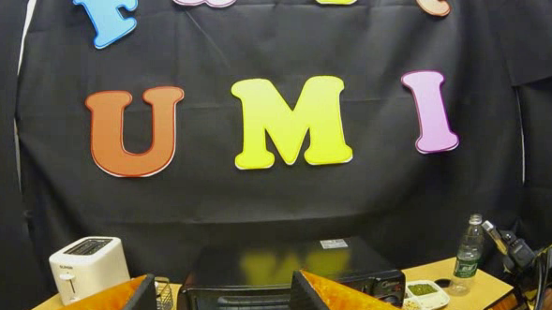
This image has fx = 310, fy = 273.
[request] camera to the spot at pixel (25,132) distance pls
[A] 140.8 centimeters [B] 68.8 centimeters
[reply] [B] 68.8 centimeters
[request] Guess how far the spot at pixel (422,123) is from the lens.
[A] 48.3 centimeters [B] 28.1 centimeters [C] 16.4 centimeters [D] 82.8 centimeters
[reply] [D] 82.8 centimeters
[request] Straight-line distance, the spot at pixel (405,123) to the spot at pixel (422,123)?
[A] 5.8 centimeters [B] 3.2 centimeters
[reply] [A] 5.8 centimeters
[request] Judging from the image, how far is the spot at pixel (307,109) from the spot at pixel (410,264)?
[A] 118.2 centimeters [B] 222.4 centimeters [C] 62.8 centimeters [D] 33.4 centimeters
[reply] [C] 62.8 centimeters
[request] does the spot at pixel (405,123) sit further than 62 centimeters away from the lens
[A] Yes [B] No
[reply] [A] Yes
